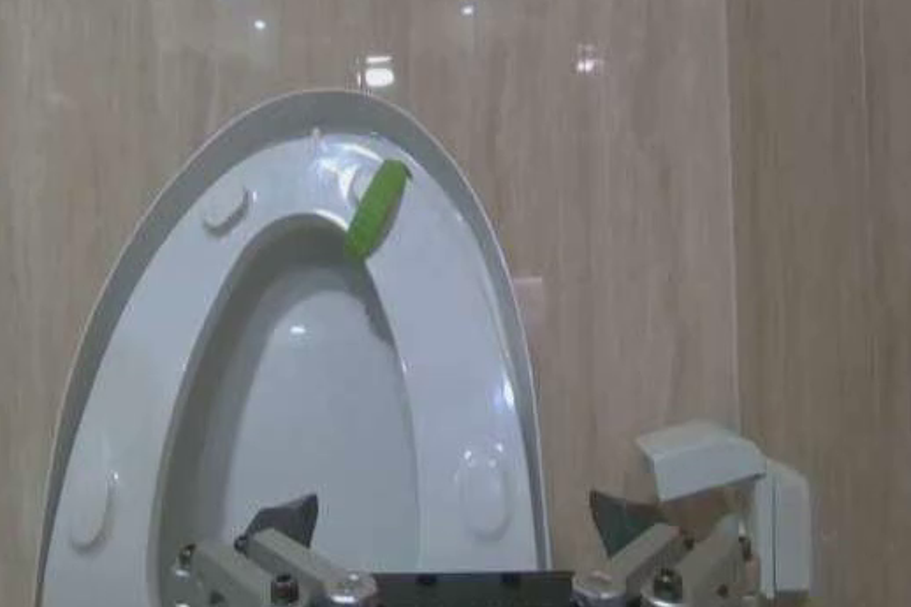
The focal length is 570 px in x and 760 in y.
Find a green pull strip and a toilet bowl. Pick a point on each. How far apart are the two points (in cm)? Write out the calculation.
Green pull strip: at (380, 201), depth ≈ 45.8 cm
Toilet bowl: at (259, 368), depth ≈ 50.1 cm
Offset across the image ≈ 15.1 cm
Depth offset = 50.1 − 45.8 = 4.3 cm
Distance = √(offset across the image² + depth offset²) = √(15.1² + 4.3²) = 15.7 cm
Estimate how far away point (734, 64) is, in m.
0.708
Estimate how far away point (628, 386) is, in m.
0.725
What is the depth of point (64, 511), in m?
0.428
